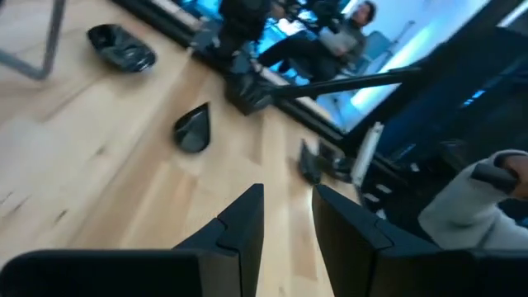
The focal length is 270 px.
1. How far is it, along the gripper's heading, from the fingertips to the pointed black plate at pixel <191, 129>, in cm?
Approximately 23.6 cm
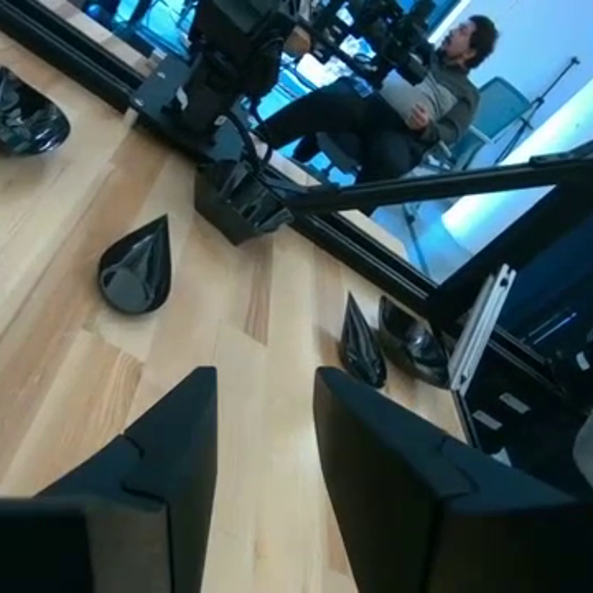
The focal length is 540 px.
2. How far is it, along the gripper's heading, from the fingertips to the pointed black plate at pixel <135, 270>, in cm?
Approximately 23.9 cm
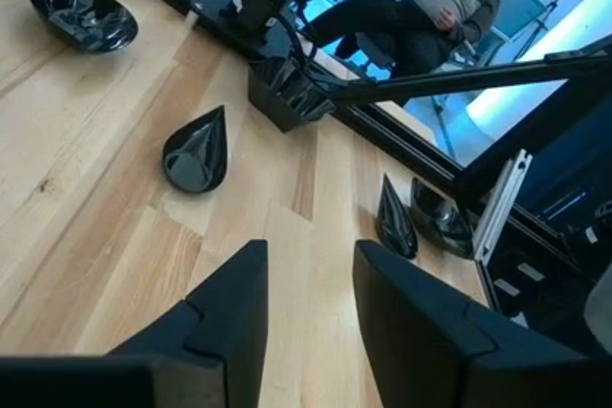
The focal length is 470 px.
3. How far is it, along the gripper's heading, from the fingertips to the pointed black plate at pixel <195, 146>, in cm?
Approximately 24.4 cm
